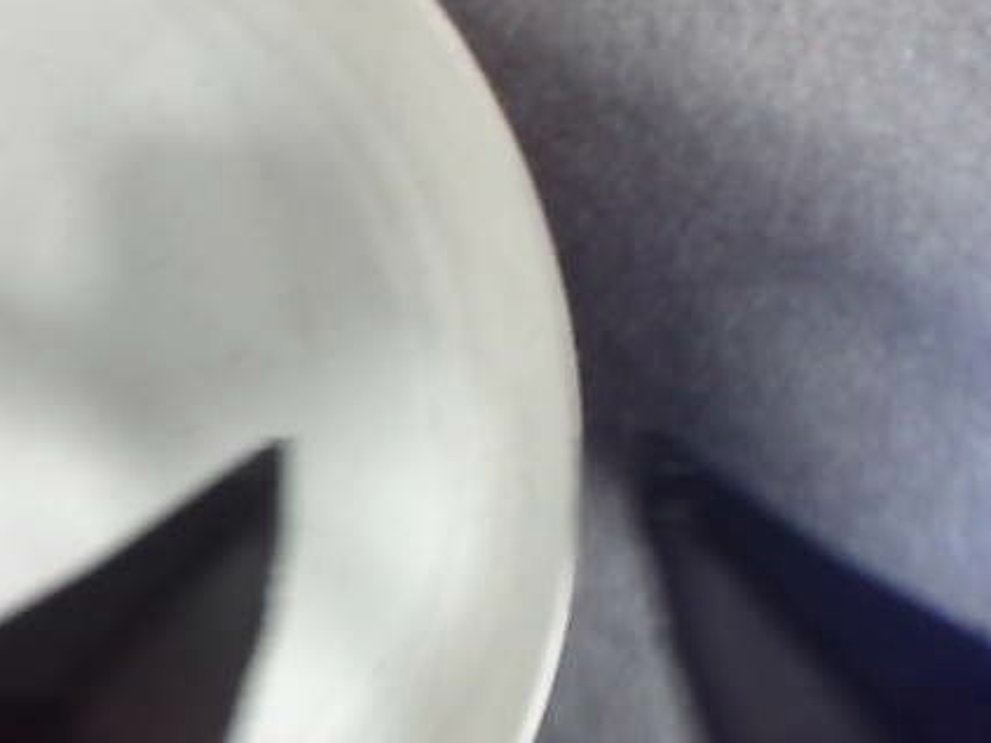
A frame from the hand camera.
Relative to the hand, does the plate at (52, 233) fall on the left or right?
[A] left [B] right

[A]

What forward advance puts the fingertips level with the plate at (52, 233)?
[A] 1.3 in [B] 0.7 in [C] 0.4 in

[A]

